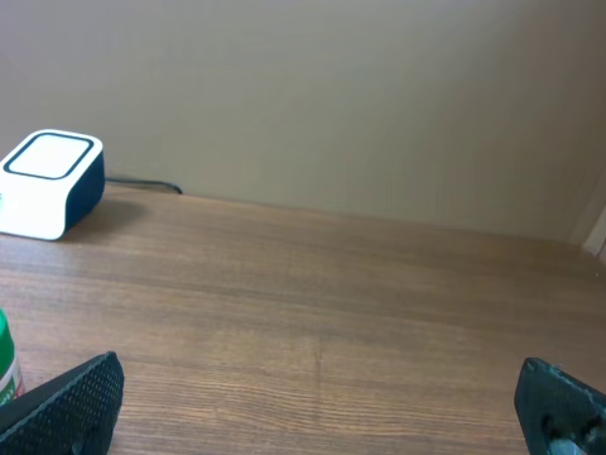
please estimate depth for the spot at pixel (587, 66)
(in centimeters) 56.6
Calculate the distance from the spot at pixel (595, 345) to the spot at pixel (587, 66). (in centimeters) 39.3
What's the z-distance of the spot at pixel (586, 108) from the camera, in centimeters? 59.1
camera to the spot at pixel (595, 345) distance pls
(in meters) 0.439
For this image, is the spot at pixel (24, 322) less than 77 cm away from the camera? Yes.
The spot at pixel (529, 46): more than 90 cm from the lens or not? No.
